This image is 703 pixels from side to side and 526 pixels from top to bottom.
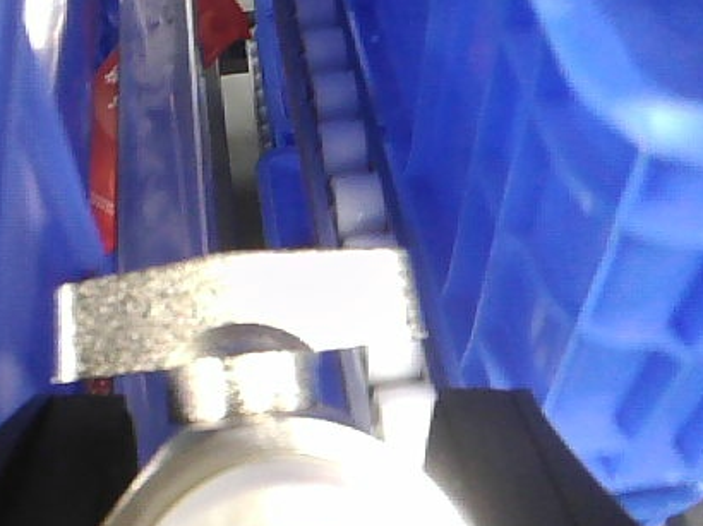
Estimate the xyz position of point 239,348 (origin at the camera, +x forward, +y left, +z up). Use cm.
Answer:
(11.1, 1.5, -1.1)

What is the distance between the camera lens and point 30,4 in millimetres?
205

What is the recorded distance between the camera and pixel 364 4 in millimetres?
469

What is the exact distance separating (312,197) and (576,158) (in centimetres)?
19.9

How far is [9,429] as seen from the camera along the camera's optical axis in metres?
0.097

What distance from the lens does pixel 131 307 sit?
0.374 ft

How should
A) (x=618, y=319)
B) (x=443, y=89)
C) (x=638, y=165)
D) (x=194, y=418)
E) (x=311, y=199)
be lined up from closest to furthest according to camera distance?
(x=194, y=418), (x=638, y=165), (x=618, y=319), (x=443, y=89), (x=311, y=199)

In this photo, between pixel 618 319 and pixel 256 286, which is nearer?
pixel 256 286

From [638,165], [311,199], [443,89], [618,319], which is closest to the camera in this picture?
[638,165]

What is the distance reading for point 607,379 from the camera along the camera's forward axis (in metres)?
0.276

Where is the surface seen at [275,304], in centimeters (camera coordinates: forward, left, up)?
(11.6, 1.0, -0.6)

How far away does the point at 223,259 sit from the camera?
0.116 meters

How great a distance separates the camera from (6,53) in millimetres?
180

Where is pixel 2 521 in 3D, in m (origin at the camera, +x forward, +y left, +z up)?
(0.083, 0.034, -0.026)

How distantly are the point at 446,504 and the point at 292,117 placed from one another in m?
0.349

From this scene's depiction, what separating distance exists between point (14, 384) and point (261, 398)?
7.5cm

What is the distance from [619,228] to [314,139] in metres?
0.223

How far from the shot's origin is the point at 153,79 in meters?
0.358

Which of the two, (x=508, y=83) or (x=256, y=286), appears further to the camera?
(x=508, y=83)

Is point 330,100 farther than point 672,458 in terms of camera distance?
Yes

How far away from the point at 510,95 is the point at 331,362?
14.3 centimetres

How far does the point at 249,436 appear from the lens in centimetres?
9.8

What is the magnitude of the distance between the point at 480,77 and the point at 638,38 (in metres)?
0.195
